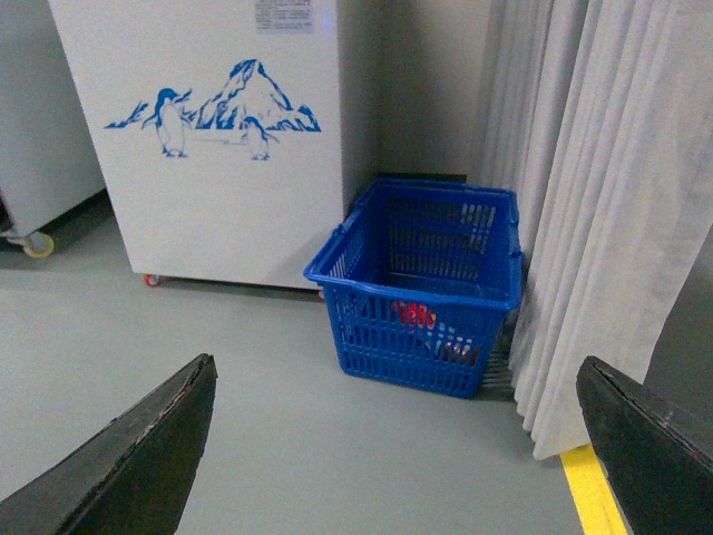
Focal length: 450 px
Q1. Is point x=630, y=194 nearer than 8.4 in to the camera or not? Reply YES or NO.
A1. NO.

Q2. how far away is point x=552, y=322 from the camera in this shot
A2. 59.9 cm.

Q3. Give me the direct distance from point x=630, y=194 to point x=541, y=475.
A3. 45.0 cm.

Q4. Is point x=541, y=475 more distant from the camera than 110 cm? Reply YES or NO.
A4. NO.

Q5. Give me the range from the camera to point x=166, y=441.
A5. 7.9 cm.

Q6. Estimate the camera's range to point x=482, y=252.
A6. 102.1 cm.

